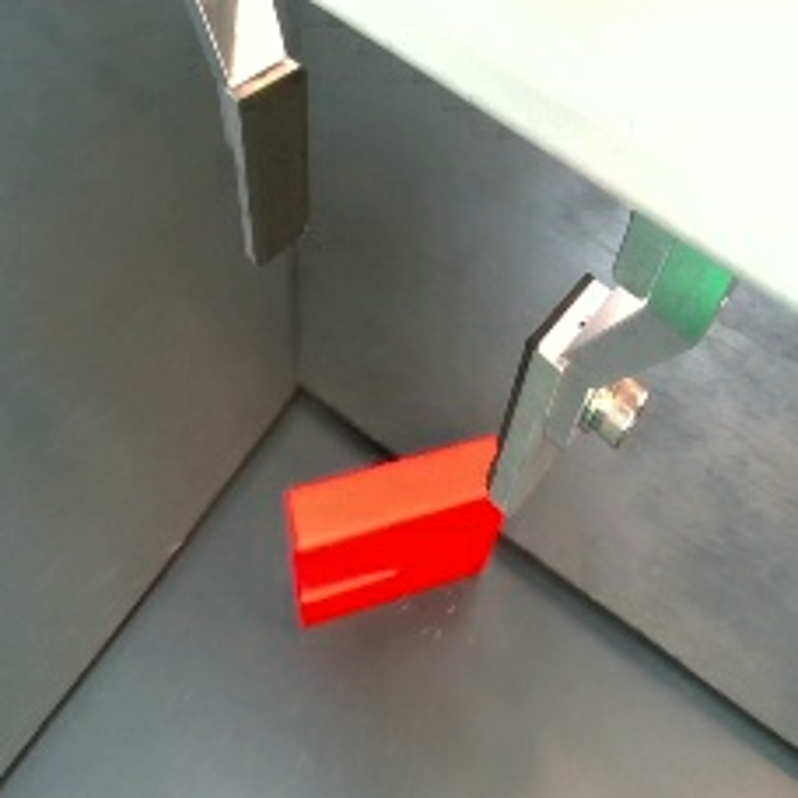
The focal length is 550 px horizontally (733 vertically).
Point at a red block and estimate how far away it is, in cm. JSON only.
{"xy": [362, 540], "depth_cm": 23.8}
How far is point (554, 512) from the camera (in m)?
0.286
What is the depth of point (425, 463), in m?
0.250
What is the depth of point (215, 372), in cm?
30.3
